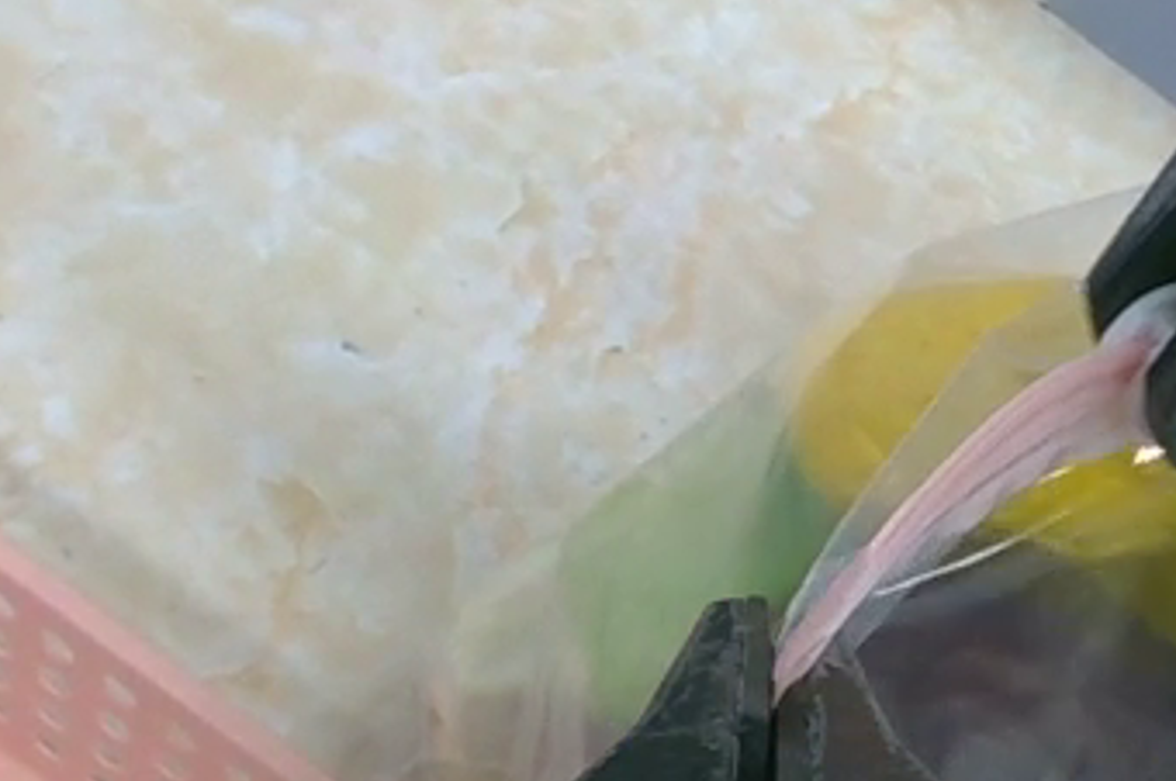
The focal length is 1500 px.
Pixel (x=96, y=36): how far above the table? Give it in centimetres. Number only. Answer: 0.0
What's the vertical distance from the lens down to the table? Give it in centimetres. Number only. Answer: 36.3
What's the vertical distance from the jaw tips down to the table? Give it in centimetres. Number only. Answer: 23.8
